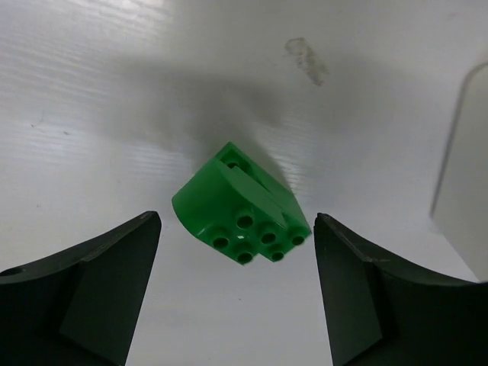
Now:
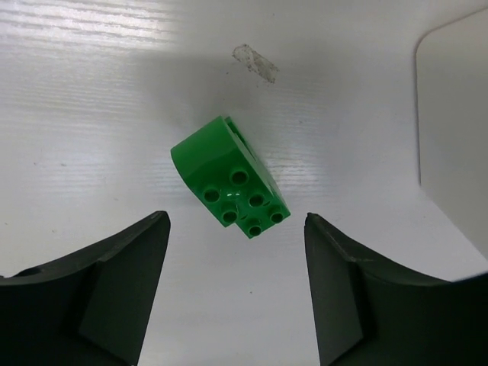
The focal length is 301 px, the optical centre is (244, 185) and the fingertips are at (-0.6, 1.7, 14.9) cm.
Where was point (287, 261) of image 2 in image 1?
[283, 273]
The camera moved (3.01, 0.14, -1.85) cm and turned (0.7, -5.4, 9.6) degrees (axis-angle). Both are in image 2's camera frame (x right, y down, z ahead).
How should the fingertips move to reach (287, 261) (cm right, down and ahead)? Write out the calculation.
Match in image 1: (283, 273)
Lens distortion: small
With the camera's turn undone = (283, 273) rotated by (-0.7, 5.4, -9.6) degrees = (327, 268)
Parallax in x = 327 - 287 = 40 px
Pixels from centre = 327 - 244 = 83 px
Depth = (focal length * move right - pixels from centre * move ahead) / parallax = (301 * 3.01 - 83 * (-1.85)) / 40 = (906.01 - (-153.55)) / 40 = 1059.56 / 40 = 26.5 cm
Right of the camera = (x - centre x) * depth / focal length = (287 - 244) * 26.5 / 301 = 3.8 cm
Down from the camera = (y - centre y) * depth / focal length = (261 - 185) * 26.5 / 301 = 6.7 cm
From the fingertips = (right, down, depth) - fingertips = (3.8, 6.7, 26.5) - (-0.6, 1.7, 14.9) = (4.4, 5.0, 11.6) cm
If I closed now, would that point be between the fingertips? no
